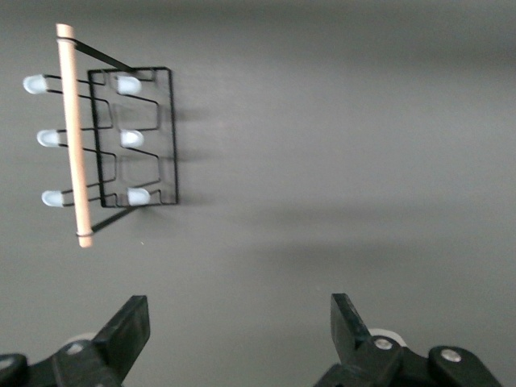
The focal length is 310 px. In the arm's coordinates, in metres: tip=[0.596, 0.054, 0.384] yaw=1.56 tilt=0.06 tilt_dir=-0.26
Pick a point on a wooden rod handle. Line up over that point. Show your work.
Wooden rod handle: at (65, 31)
Going straight down, the gripper lands at: (257, 201)
Error right in the picture ~ -0.201 m
Error up in the picture ~ 0.220 m
Picture right, in the arm's axes = (cos(yaw), sin(yaw)) = (cos(1.56), sin(1.56)) = (0.011, 1.000)
Picture up, in the arm's axes = (-sin(yaw), cos(yaw)) = (-1.000, 0.011)
Move = error right * picture right + error up * picture up = -0.201 * (0.011, 1.000) + 0.220 * (-1.000, 0.011) = (-0.222, -0.199) m
Target = tip + move = (0.596, 0.054) + (-0.222, -0.199) = (0.374, -0.145) m
Length of the move = sqrt((-0.222)**2 + (-0.199)**2) = 0.298 m
Lined up to begin with (within 0.02 m)? 0.298 >= 0.02, so no
